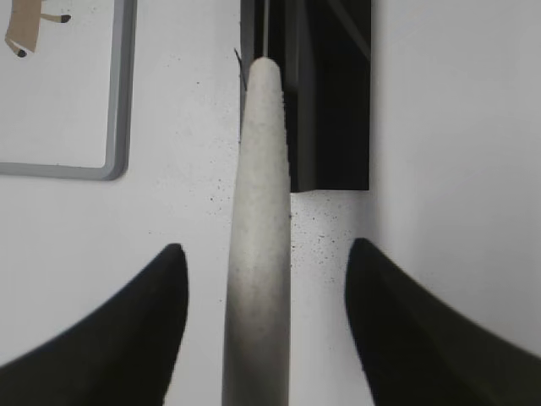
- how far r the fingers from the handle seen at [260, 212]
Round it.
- 2 centimetres
